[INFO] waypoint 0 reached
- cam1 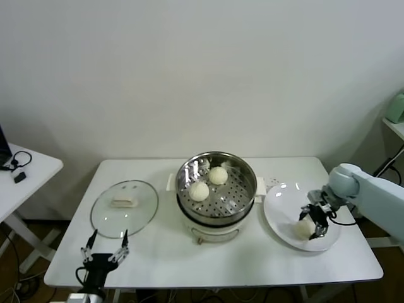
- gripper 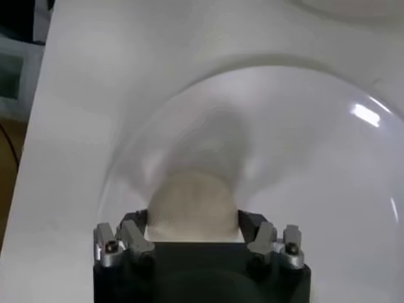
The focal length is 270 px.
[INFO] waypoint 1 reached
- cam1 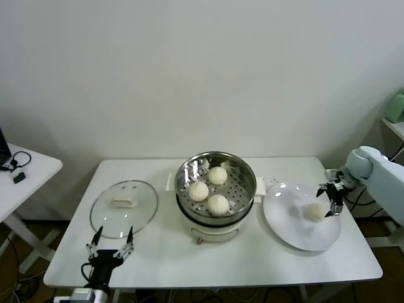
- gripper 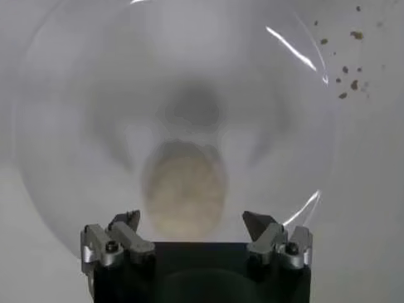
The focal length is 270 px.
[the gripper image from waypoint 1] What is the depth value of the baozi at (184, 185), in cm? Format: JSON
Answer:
{"value_cm": 28.4}
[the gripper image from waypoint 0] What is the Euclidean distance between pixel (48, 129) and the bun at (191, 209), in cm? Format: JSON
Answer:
{"value_cm": 15.8}
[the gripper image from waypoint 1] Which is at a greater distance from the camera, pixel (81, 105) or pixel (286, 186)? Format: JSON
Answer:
{"value": "pixel (286, 186)"}
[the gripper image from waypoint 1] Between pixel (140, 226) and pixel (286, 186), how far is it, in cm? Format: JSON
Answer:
{"value_cm": 16.3}
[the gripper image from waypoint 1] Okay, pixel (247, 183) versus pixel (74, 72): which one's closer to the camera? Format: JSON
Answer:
{"value": "pixel (74, 72)"}
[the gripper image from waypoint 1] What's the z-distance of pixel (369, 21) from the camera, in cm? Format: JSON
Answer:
{"value_cm": 32.1}
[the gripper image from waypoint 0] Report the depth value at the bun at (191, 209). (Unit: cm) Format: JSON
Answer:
{"value_cm": 22.8}
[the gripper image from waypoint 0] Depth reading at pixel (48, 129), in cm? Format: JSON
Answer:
{"value_cm": 25.2}
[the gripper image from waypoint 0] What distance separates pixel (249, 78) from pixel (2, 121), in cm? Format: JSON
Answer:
{"value_cm": 98.3}
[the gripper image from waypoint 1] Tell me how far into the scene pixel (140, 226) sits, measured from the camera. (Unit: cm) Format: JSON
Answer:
{"value_cm": 27.7}
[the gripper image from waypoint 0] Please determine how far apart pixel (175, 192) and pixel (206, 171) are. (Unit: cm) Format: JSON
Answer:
{"value_cm": 4.2}
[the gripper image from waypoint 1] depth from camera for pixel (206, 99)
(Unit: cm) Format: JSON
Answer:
{"value_cm": 28.8}
